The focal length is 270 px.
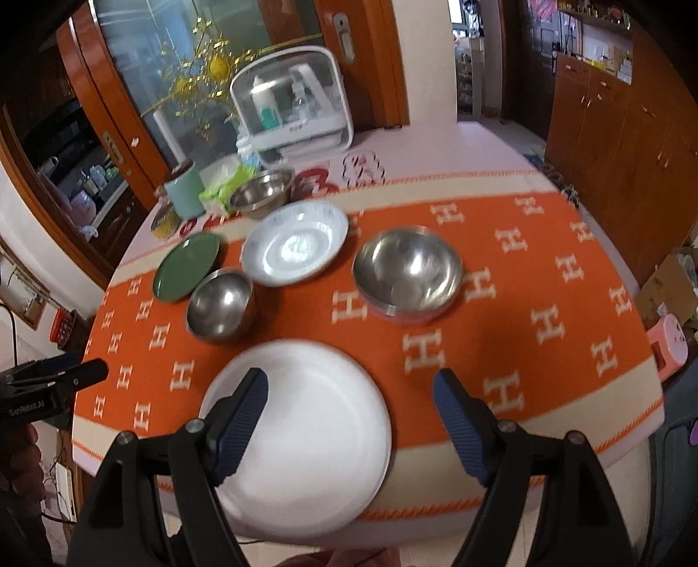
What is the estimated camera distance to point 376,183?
49.9 centimetres

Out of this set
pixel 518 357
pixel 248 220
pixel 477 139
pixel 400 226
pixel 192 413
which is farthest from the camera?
pixel 477 139

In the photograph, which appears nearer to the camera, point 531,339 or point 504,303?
point 531,339

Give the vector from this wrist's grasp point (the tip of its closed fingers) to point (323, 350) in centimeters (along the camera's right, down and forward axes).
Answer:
(-3.2, 2.2, 17.4)

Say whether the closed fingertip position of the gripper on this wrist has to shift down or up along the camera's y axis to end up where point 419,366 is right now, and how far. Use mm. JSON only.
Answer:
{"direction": "down", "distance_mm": 38}

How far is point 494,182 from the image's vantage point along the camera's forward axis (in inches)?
17.45

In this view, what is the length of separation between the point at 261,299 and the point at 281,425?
19.0 centimetres

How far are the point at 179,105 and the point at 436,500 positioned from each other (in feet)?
3.476

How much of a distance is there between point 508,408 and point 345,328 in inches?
8.66

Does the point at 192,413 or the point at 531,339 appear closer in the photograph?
the point at 531,339

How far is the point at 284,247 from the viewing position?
1.410 ft

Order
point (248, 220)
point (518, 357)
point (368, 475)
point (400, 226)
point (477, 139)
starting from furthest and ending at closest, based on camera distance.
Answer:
point (477, 139) → point (248, 220) → point (400, 226) → point (518, 357) → point (368, 475)

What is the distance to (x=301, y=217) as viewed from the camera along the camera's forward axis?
456 millimetres

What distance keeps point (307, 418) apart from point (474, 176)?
528mm

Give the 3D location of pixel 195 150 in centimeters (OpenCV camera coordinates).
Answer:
(-51.1, -49.5, 66.5)

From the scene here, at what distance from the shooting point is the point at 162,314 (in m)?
0.418

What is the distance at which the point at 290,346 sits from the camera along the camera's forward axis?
1.020 feet

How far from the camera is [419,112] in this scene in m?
0.629

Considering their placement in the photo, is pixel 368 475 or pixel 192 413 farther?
pixel 192 413

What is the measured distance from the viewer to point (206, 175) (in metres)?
0.487

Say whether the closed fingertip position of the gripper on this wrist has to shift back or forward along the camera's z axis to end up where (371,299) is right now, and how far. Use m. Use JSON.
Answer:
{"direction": "forward", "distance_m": 0.143}

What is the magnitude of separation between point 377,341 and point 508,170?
484mm

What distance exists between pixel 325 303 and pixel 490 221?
0.304 meters

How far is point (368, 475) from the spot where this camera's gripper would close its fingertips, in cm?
16.6

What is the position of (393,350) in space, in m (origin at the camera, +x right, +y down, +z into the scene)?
(0.051, 0.058, 0.306)

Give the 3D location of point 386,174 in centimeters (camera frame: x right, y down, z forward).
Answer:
(7.5, -26.5, 51.2)

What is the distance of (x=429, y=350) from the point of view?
0.973 feet
